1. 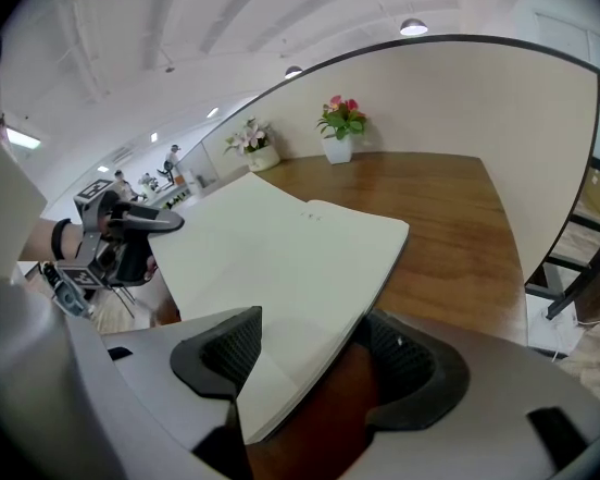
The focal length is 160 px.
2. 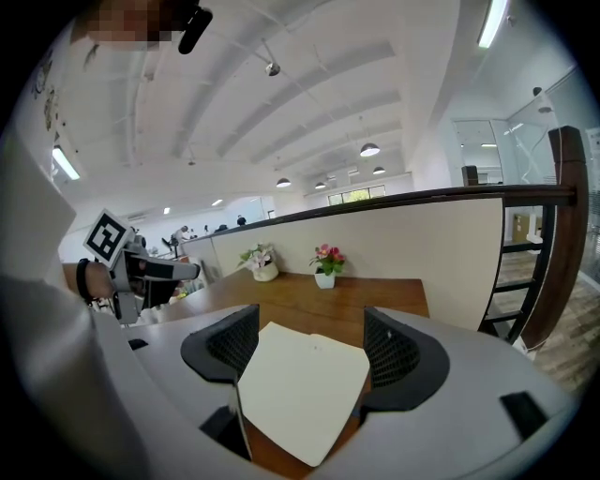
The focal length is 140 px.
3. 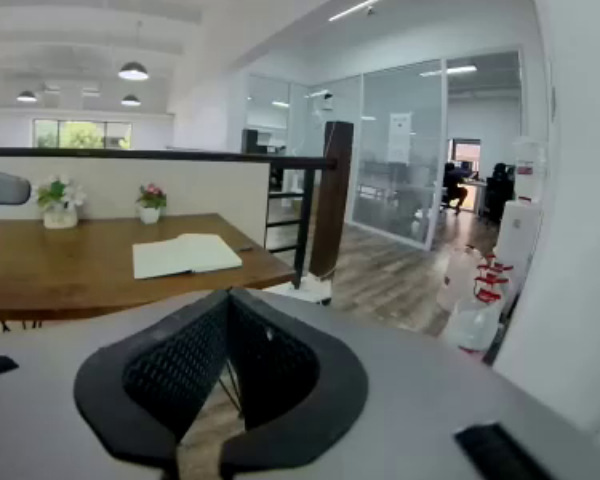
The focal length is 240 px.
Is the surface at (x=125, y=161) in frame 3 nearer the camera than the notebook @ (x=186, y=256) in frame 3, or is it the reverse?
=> the notebook @ (x=186, y=256) in frame 3
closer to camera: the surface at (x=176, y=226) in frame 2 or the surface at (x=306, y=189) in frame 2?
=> the surface at (x=176, y=226) in frame 2
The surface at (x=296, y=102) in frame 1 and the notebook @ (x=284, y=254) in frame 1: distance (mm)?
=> around 508 mm
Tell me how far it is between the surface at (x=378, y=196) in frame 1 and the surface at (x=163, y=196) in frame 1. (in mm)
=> around 1884 mm
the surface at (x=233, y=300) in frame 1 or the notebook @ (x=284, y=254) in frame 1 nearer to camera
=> the surface at (x=233, y=300) in frame 1
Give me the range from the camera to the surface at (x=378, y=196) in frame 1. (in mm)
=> around 212 mm
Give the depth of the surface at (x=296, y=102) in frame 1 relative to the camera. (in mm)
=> around 414 mm
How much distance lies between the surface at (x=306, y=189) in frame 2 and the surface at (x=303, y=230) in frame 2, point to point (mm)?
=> around 5688 mm
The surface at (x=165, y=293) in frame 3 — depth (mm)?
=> around 484 mm
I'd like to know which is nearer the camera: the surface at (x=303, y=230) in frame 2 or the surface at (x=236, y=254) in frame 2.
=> the surface at (x=303, y=230) in frame 2
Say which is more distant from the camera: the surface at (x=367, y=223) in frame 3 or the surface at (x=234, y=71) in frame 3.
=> the surface at (x=367, y=223) in frame 3
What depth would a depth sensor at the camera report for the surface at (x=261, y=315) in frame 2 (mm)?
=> around 404 mm
